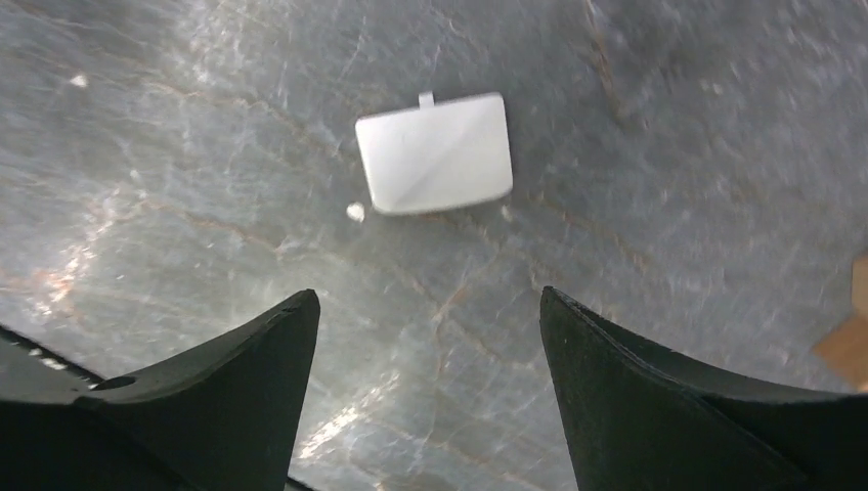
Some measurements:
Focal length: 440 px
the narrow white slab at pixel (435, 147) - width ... 4.9 centimetres
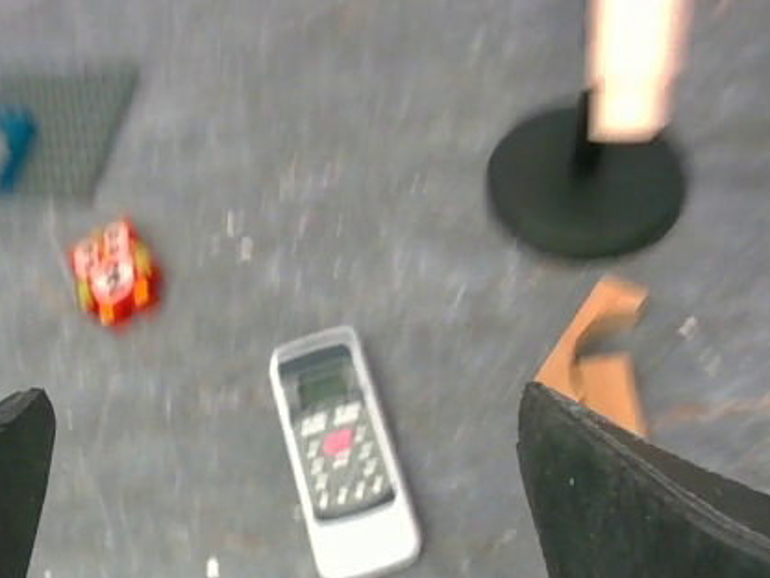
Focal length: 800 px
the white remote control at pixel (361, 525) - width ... 5.4 centimetres
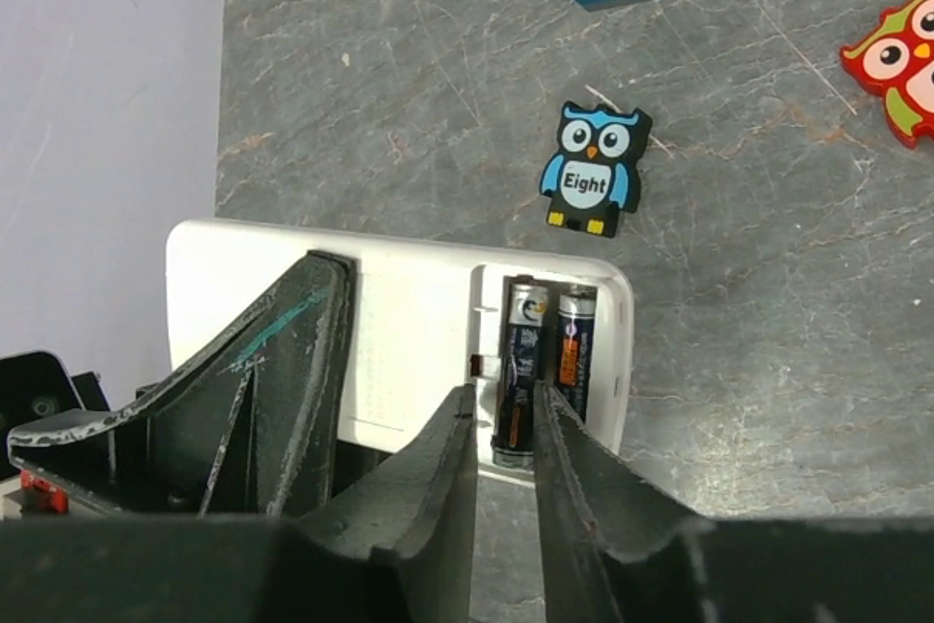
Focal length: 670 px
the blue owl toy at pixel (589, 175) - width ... 5.2 centimetres
